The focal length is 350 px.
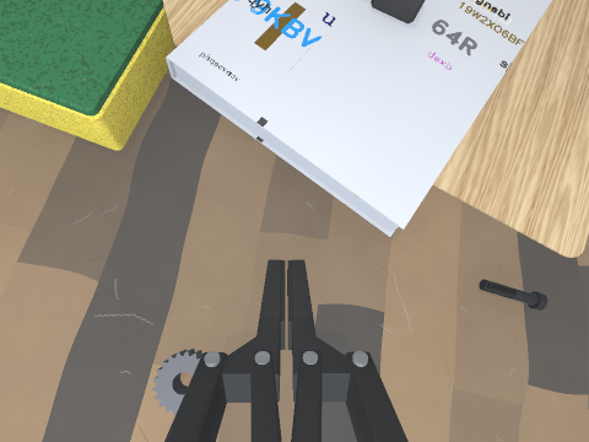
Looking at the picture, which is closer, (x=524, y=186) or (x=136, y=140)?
(x=136, y=140)

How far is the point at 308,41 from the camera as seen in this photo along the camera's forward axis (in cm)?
19.8

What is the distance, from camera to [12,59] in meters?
0.149

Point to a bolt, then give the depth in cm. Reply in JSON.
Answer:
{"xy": [515, 294], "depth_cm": 18.5}

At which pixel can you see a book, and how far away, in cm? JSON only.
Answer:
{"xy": [356, 87], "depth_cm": 19.3}

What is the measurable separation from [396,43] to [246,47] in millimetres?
88

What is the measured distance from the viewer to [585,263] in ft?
0.668

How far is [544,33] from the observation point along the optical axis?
0.247 meters

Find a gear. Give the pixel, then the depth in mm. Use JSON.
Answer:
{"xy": [168, 381], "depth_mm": 142}

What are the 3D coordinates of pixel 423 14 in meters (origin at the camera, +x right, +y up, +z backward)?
(0.078, 0.126, -0.214)

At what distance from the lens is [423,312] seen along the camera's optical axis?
183mm

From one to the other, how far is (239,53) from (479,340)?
0.197 meters

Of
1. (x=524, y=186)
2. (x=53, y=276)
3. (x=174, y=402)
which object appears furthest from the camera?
(x=524, y=186)

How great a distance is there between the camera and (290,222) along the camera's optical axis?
0.187 metres

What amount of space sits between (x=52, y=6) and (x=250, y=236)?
0.460 feet

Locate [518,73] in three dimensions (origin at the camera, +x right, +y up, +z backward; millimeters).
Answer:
(148, 98, -235)

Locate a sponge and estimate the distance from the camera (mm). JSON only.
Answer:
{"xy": [44, 58], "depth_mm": 151}

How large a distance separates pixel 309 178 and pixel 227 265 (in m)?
0.065

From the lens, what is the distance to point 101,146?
0.185m

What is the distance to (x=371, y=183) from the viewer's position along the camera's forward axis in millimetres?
179

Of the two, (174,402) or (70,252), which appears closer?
(174,402)
